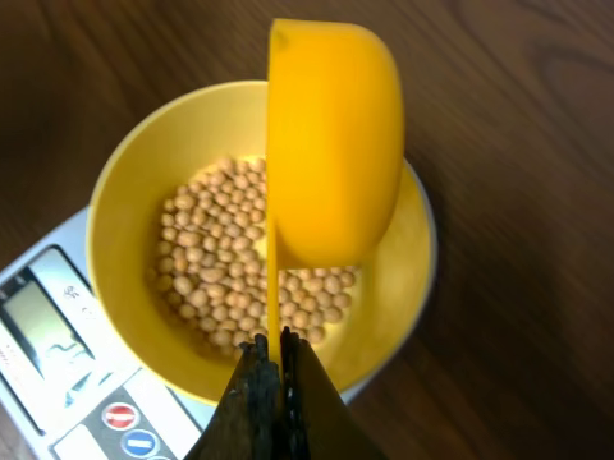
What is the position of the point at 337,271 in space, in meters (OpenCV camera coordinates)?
(0.013, 0.018, 0.183)

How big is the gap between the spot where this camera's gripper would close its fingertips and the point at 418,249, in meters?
0.078

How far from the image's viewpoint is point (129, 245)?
0.499 feet

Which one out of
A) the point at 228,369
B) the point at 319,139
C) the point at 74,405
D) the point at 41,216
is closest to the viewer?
the point at 319,139

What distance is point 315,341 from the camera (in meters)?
0.172

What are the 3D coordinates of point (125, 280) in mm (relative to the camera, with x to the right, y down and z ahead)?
(-66, 18, 145)

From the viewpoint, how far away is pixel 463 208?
10.03 inches

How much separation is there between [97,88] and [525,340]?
28.5 centimetres

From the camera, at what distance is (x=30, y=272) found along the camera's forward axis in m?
0.184

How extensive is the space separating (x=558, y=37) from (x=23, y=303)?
37.7 cm

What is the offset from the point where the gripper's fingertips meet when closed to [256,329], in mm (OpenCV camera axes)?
(-11, 6, 72)

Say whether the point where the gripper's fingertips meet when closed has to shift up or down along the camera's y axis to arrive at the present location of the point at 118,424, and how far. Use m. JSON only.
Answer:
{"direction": "down", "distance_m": 0.051}

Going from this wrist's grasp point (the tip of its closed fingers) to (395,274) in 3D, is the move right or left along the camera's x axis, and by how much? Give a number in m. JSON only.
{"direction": "right", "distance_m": 0.042}

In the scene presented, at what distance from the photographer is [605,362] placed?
23.9 centimetres

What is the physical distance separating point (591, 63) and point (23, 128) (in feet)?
1.234

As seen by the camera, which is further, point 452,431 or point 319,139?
point 452,431

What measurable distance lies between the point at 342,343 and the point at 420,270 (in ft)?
0.150

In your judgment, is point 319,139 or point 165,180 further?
point 165,180

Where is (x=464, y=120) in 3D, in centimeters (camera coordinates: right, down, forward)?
(10.0, -7.0, 27.5)

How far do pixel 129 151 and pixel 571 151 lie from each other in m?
0.269

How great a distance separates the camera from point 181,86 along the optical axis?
25.1cm

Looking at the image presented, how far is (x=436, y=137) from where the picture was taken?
0.268 m

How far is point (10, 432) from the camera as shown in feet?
0.589

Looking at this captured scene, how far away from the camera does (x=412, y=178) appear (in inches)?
6.05

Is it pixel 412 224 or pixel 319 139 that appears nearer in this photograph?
pixel 319 139

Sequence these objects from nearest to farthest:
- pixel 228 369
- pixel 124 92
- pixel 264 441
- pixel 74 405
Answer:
1. pixel 264 441
2. pixel 228 369
3. pixel 74 405
4. pixel 124 92

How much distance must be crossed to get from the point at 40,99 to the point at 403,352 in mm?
254
